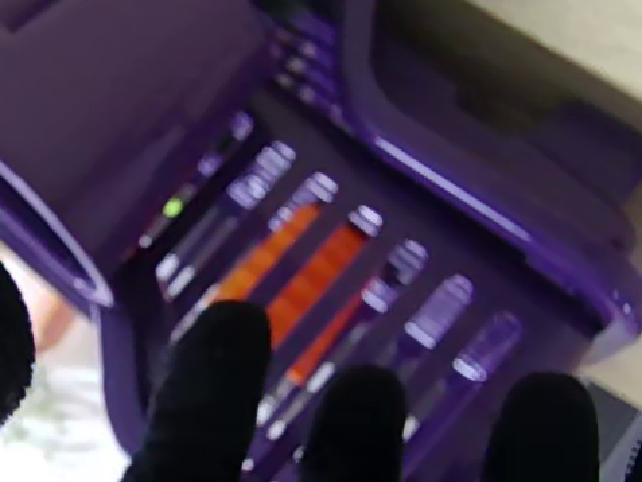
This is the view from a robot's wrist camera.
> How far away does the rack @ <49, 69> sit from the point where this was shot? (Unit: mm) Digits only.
217
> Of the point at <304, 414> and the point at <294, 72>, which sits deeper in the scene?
point at <294, 72>
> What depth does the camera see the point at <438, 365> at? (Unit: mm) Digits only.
252
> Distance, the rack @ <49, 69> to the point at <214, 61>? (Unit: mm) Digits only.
53
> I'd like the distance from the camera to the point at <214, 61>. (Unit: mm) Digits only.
244
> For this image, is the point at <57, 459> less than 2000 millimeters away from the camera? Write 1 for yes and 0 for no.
1
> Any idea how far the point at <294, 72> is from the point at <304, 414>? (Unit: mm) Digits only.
131
